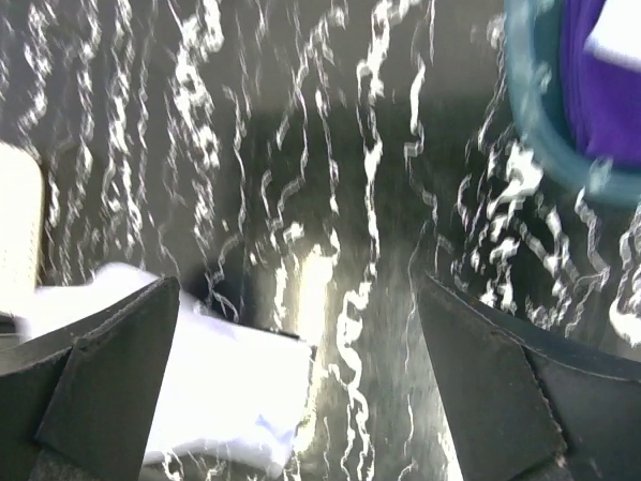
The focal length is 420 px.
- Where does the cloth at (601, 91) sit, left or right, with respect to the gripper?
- The cloth at (601, 91)? right.
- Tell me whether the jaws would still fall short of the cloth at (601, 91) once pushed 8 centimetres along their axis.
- yep
